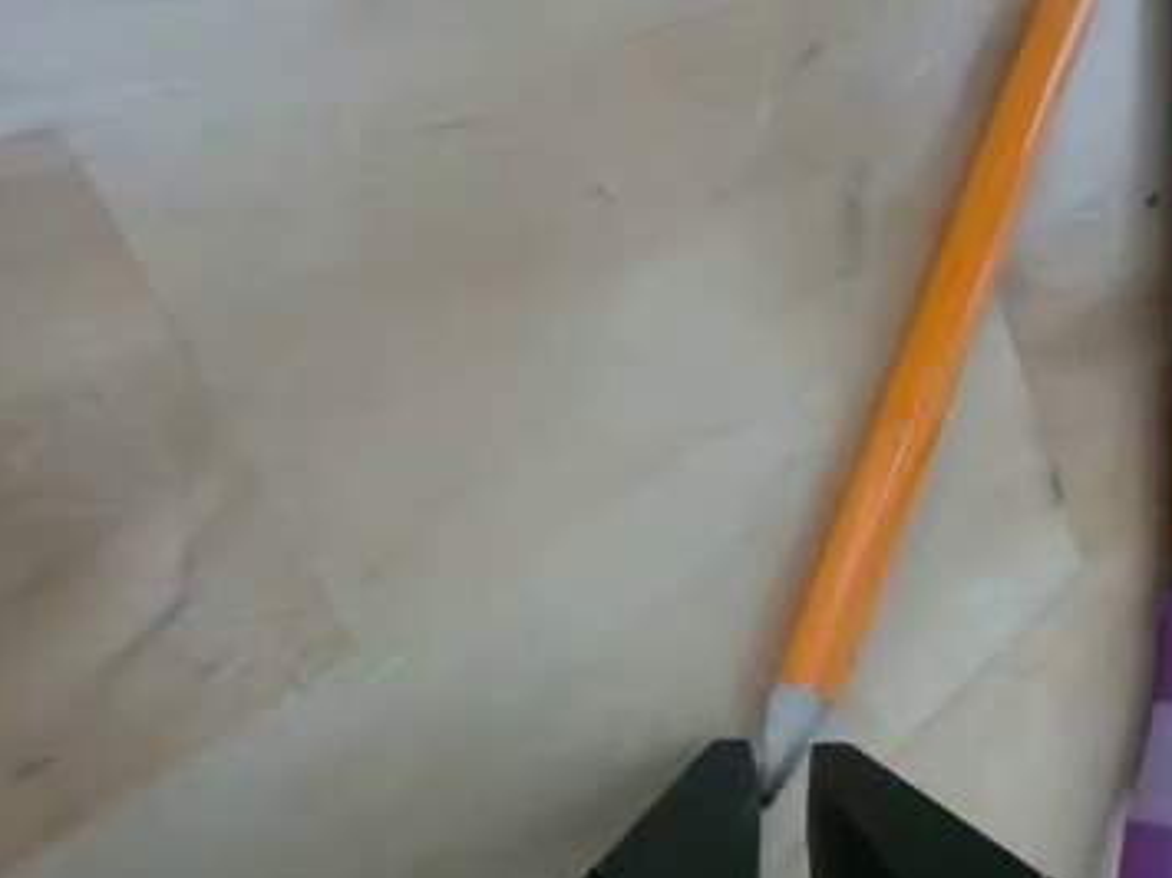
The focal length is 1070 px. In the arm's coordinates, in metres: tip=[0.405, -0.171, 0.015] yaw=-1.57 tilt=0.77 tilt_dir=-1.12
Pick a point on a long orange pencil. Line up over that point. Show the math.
Long orange pencil: at (850, 575)
Going straight down, the gripper lands at: (754, 780)
Offset right in the picture: about 0.011 m
Offset up in the picture: about 0.021 m
Picture right, in the arm's axes = (cos(yaw), sin(yaw)) = (cos(-1.57), sin(-1.57)) = (0.001, -1.000)
Picture up, in the arm's axes = (-sin(yaw), cos(yaw)) = (1.000, 0.001)
Move = offset right * picture right + offset up * picture up = 0.011 * (0.001, -1.000) + 0.021 * (1.000, 0.001) = (0.021, -0.011) m
Target = tip + move = (0.405, -0.171) + (0.021, -0.011) = (0.426, -0.182) m
Length of the move = sqrt(0.021^2 + (-0.011)^2) = 0.024 m
Already lined up (within 0.02 m)? 0.024 >= 0.02, so no
